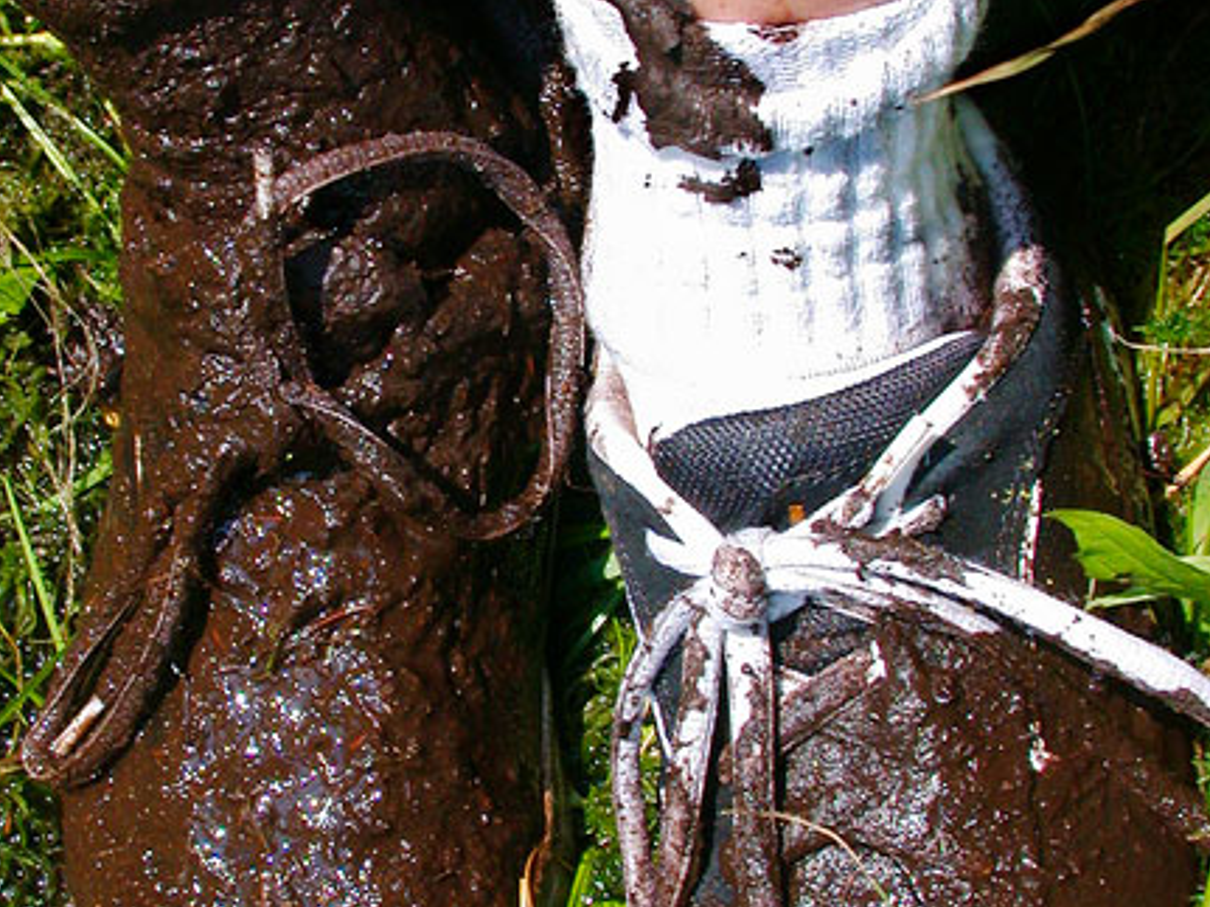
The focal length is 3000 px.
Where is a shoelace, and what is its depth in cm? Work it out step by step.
Position in the image: (183, 529)
Endpoints: (32, 776), (560, 153)
Apparent size = sqrt((560 - 32)^2 + (776 - 153)^2) = 817 px
True size ≈ 16.1 cm
Distance from the camera = focal length * true size / apparent size = 3000 * 16.1 / 817 = 59.1 cm
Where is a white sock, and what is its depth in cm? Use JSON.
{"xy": [770, 186], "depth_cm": 52.0}
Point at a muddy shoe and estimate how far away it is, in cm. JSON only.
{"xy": [304, 467], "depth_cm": 58.2}
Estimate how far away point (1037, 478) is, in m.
0.56
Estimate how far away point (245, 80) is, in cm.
54.8
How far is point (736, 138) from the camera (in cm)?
51.0
